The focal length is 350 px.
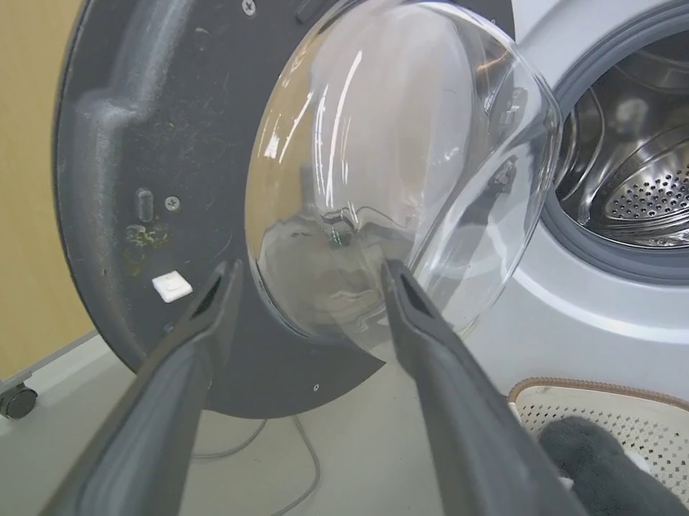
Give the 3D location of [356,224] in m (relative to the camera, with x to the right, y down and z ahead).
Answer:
(0.007, -0.020, 0.218)

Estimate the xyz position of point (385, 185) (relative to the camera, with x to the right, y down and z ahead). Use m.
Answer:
(0.025, -0.045, 0.217)

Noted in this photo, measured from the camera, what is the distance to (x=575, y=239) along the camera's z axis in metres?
0.510

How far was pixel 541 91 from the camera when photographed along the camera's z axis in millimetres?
262

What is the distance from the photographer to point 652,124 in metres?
0.696

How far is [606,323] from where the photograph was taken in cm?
53.0

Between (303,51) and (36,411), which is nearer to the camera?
(303,51)

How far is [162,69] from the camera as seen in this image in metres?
0.156

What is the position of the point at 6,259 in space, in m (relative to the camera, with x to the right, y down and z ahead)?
(-0.562, 0.003, 0.530)

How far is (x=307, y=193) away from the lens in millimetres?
212

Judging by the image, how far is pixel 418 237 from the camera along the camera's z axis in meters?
0.227

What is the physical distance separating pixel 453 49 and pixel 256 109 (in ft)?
0.431

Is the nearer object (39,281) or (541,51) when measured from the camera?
(541,51)

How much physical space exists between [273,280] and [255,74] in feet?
0.421

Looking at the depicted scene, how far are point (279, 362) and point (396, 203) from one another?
0.163 m

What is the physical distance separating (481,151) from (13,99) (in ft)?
2.198

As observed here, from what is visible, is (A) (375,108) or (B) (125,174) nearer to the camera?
(B) (125,174)

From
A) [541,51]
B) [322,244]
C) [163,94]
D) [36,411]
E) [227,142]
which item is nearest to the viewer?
[163,94]

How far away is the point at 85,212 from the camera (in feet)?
0.516

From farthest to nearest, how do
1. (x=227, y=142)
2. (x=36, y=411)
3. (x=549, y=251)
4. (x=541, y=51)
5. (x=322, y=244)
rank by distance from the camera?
(x=36, y=411)
(x=549, y=251)
(x=541, y=51)
(x=322, y=244)
(x=227, y=142)

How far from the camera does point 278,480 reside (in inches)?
21.91

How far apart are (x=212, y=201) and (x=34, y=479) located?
0.669 m

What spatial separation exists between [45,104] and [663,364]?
101.8 centimetres
